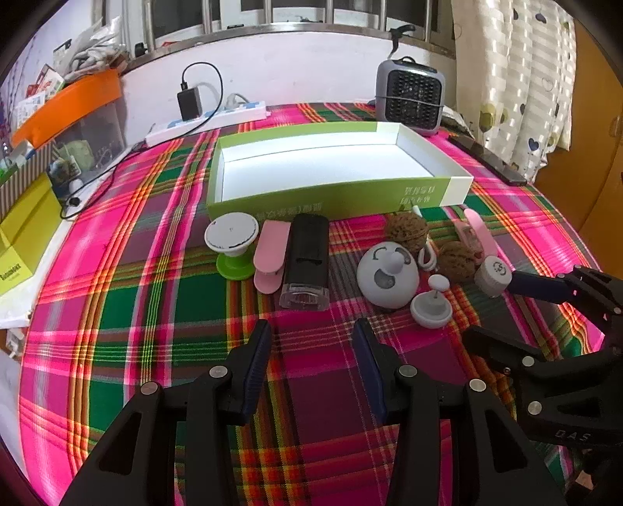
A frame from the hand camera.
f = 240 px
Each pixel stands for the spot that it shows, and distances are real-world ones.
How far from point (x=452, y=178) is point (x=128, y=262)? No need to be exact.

Approximately 299 millimetres.

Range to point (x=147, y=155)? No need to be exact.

That's 333 millimetres.

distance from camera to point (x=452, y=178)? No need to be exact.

It's about 181 millimetres away.

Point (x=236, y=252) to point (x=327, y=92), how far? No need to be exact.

Just about 543 millimetres.

